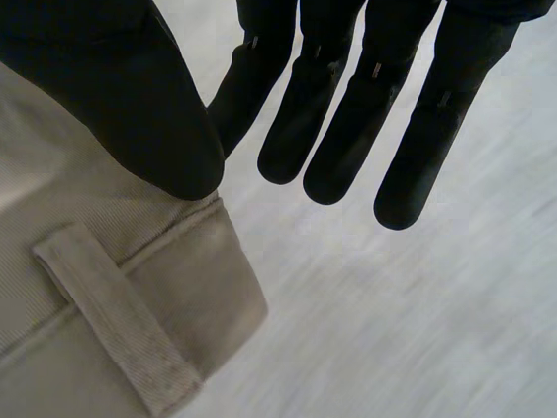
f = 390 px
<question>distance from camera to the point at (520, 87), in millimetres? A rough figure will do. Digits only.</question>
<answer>696</answer>
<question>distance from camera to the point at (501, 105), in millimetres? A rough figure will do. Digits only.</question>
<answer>677</answer>
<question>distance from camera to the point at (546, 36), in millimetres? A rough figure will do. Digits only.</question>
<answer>749</answer>
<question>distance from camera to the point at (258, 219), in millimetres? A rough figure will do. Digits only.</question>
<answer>551</answer>
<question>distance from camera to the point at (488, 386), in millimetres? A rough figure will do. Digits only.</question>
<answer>502</answer>
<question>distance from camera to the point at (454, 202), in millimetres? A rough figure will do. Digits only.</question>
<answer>597</answer>
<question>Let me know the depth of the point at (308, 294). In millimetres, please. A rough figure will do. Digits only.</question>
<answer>518</answer>
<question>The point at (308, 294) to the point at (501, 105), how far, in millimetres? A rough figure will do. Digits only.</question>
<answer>481</answer>
